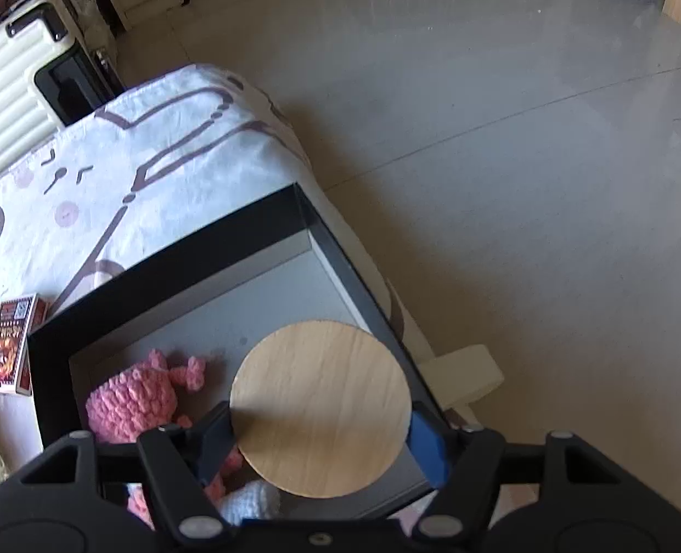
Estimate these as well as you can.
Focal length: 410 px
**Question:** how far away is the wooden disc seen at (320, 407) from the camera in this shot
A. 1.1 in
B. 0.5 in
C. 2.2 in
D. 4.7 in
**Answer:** D

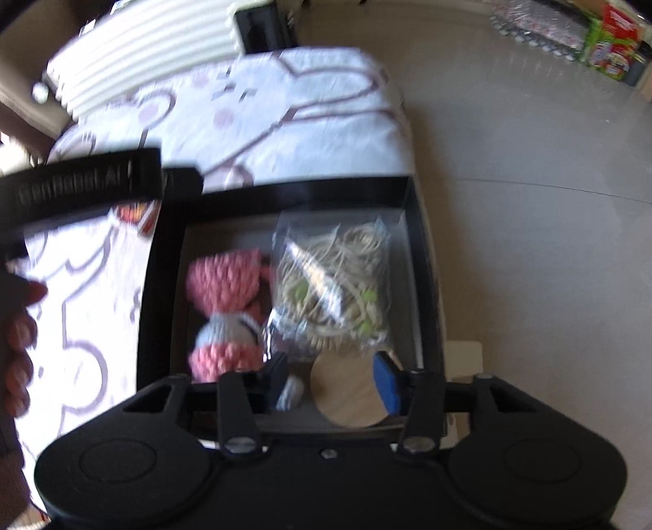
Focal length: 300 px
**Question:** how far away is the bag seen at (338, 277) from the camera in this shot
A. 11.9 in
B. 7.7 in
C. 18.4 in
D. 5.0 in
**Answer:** B

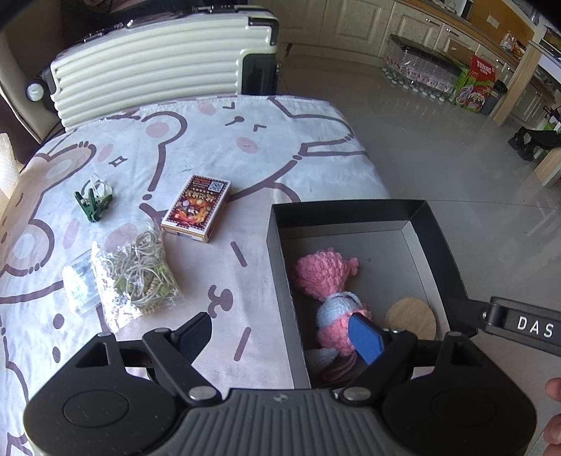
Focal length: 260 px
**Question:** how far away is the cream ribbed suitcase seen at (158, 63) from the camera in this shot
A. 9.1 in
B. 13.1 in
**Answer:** B

